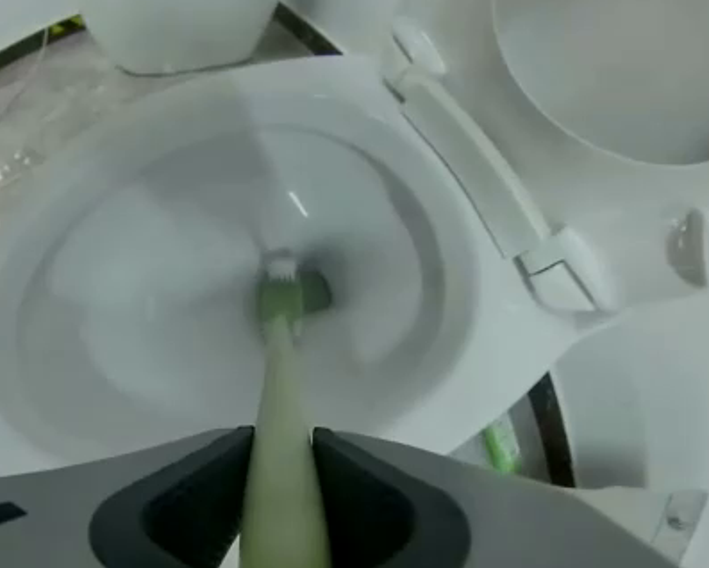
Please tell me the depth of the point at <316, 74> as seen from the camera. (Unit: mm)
229

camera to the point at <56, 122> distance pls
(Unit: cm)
44

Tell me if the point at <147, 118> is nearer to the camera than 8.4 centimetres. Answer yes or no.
No.

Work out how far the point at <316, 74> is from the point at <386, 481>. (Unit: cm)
31

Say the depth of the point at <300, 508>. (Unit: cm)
7

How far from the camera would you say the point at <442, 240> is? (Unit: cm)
25

